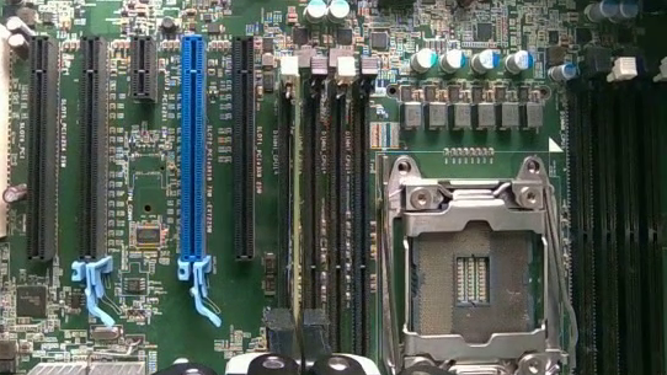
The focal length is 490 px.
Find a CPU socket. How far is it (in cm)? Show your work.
Location: (469, 272)
Endpoints: (382, 279), (554, 279)
Apparent size = 554 - 382 = 172 px
True size: about 7.4 cm
Depth = focal length * true size / apparent size = 490 * 7.4 / 172 = 21.1 cm
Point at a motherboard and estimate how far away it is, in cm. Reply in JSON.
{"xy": [144, 173], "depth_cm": 20.3}
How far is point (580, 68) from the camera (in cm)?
20.4
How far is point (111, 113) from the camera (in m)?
0.203
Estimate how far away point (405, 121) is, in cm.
20.3
